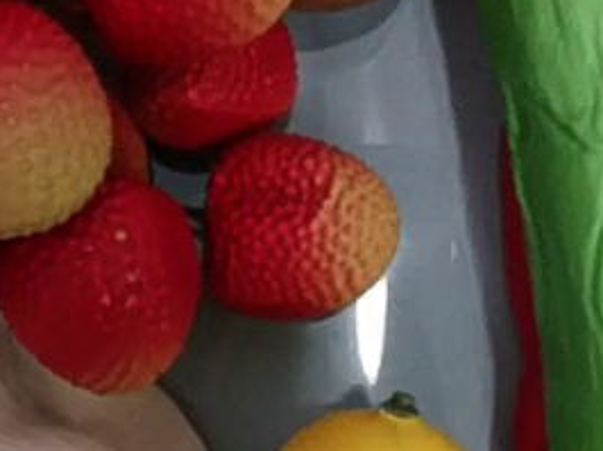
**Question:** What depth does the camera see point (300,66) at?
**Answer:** Approximately 179 millimeters.

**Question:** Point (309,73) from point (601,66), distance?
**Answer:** About 72 millimeters apart.

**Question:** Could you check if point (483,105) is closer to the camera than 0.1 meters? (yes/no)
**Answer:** no

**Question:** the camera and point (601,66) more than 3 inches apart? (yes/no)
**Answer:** yes

